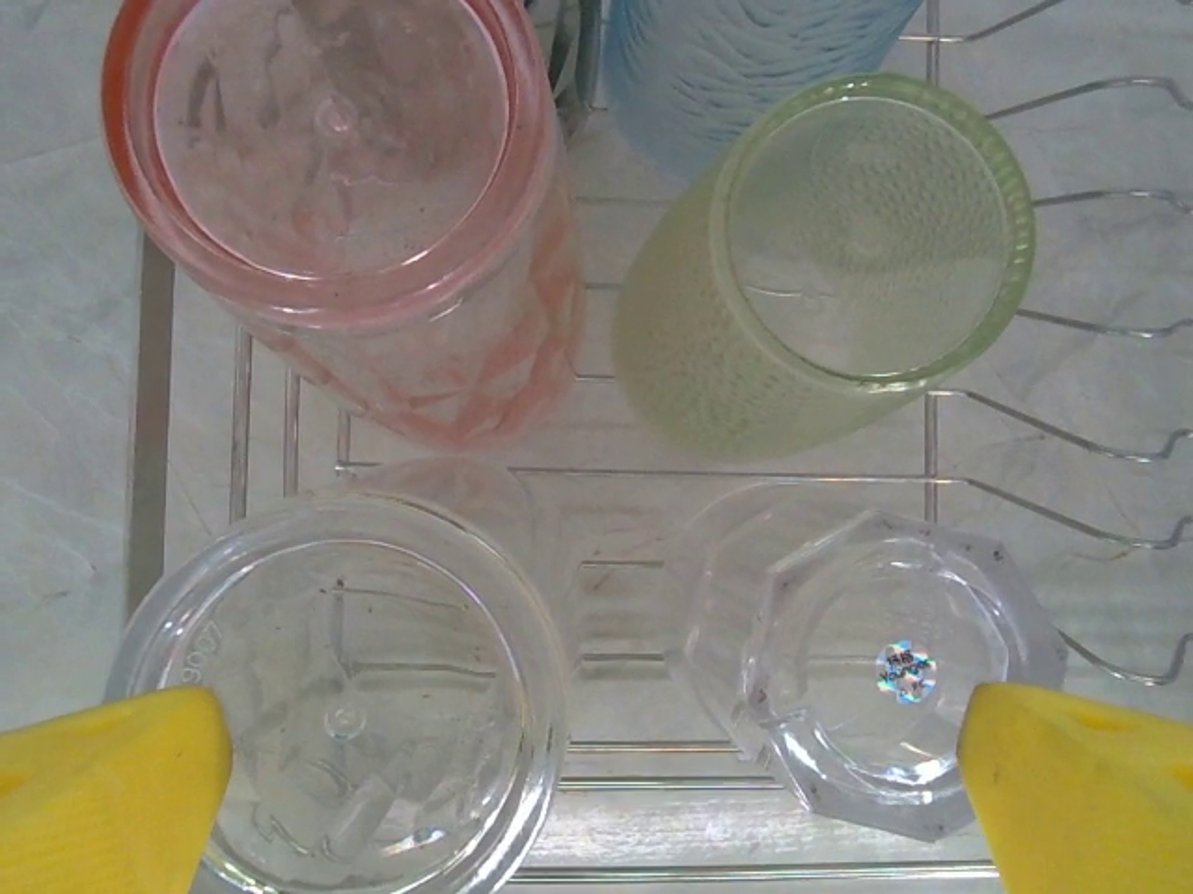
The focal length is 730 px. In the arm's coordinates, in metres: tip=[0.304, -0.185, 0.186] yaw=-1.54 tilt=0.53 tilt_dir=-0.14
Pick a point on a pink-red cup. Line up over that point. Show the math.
Pink-red cup: at (336, 166)
Spot straight below the gripper: (542, 583)
Offset right in the picture ~ -0.034 m
Offset up in the picture ~ 0.074 m
Picture right, in the arm's axes = (cos(yaw), sin(yaw)) = (cos(-1.54), sin(-1.54)) = (0.031, -1.000)
Picture up, in the arm's axes = (-sin(yaw), cos(yaw)) = (1.000, 0.031)
Move = offset right * picture right + offset up * picture up = -0.034 * (0.031, -1.000) + 0.074 * (1.000, 0.031) = (0.073, 0.036) m
Goal = tip + move = (0.304, -0.185) + (0.073, 0.036) = (0.377, -0.149) m
Length of the move = sqrt(0.073**2 + 0.036**2) = 0.081 m
Lined up before moving (within 0.02 m)? 0.081 >= 0.02, so no
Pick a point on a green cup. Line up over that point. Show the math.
Green cup: at (839, 243)
Spot straight below the gripper: (542, 583)
Offset right in the picture ~ 0.049 m
Offset up in the picture ~ 0.075 m
Picture right, in the arm's axes = (cos(yaw), sin(yaw)) = (cos(-1.54), sin(-1.54)) = (0.031, -1.000)
Picture up, in the arm's axes = (-sin(yaw), cos(yaw)) = (1.000, 0.031)
Move = offset right * picture right + offset up * picture up = 0.049 * (0.031, -1.000) + 0.075 * (1.000, 0.031) = (0.077, -0.047) m
Goal = tip + move = (0.304, -0.185) + (0.077, -0.047) = (0.381, -0.232) m
Length of the move = sqrt(0.077**2 + (-0.047)**2) = 0.090 m
Lined up before moving (within 0.02 m)? 0.090 >= 0.02, so no
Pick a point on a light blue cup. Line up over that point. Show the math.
Light blue cup: at (746, 56)
Spot straight below the gripper: (542, 583)
Offset right in the picture ~ 0.045 m
Offset up in the picture ~ 0.132 m
Picture right, in the arm's axes = (cos(yaw), sin(yaw)) = (cos(-1.54), sin(-1.54)) = (0.031, -1.000)
Picture up, in the arm's axes = (-sin(yaw), cos(yaw)) = (1.000, 0.031)
Move = offset right * picture right + offset up * picture up = 0.045 * (0.031, -1.000) + 0.132 * (1.000, 0.031) = (0.133, -0.041) m
Goal = tip + move = (0.304, -0.185) + (0.133, -0.041) = (0.437, -0.226) m
Length of the move = sqrt(0.133**2 + (-0.041)**2) = 0.139 m
Lined up before moving (within 0.02 m)? 0.139 >= 0.02, so no
